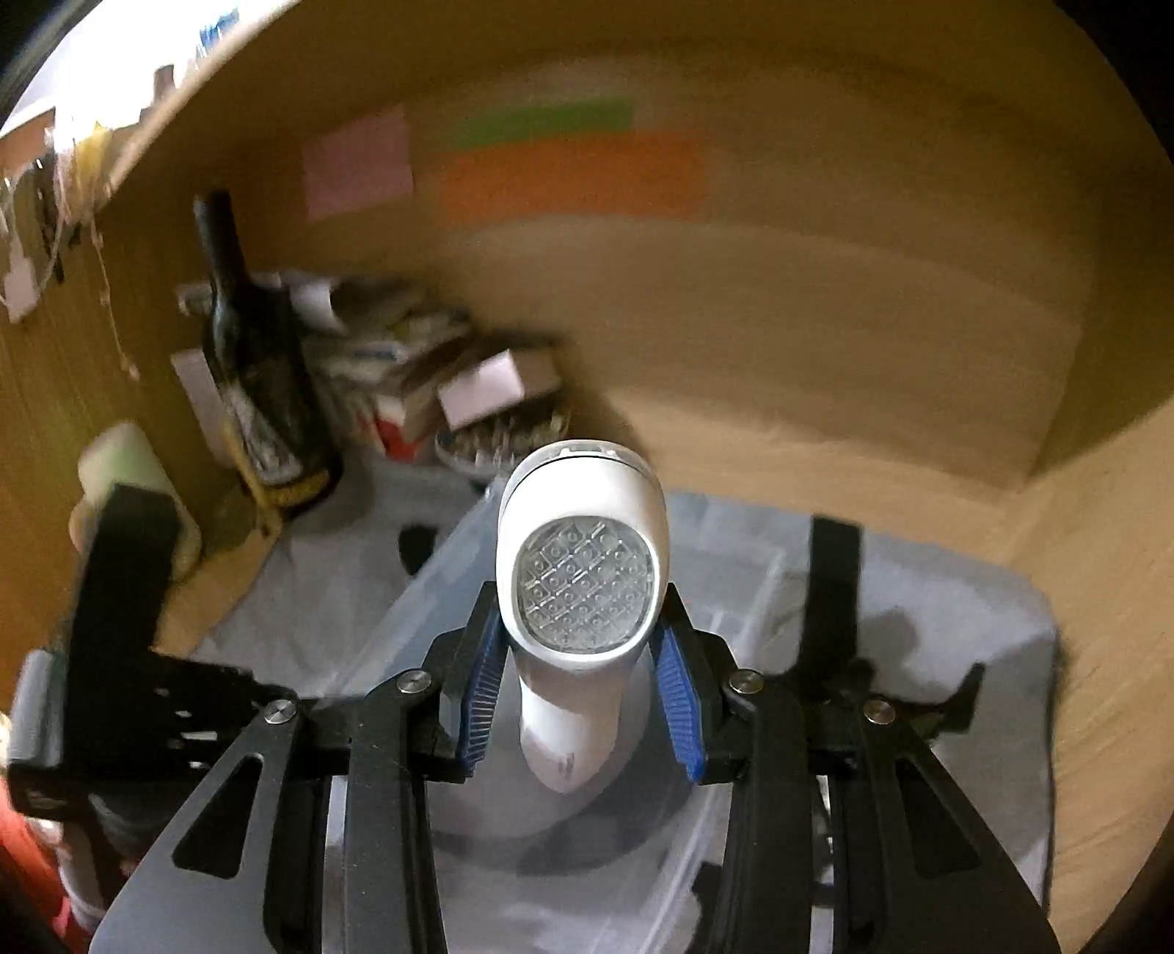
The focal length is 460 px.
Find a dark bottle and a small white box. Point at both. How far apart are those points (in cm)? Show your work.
Dark bottle: pixel (250, 343), depth: about 23.8 cm
Small white box: pixel (507, 379), depth: about 31.1 cm
Offset across the image: about 17.3 cm
Depth offset = 31.1 - 23.8 = 7.3 cm
Distance = sqrt(offset across the image^2 + depth offset^2) = sqrt(17.3^2 + 7.3^2) = 18.8 cm
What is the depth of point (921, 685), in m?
0.193
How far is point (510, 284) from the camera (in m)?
0.341
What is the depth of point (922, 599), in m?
0.231
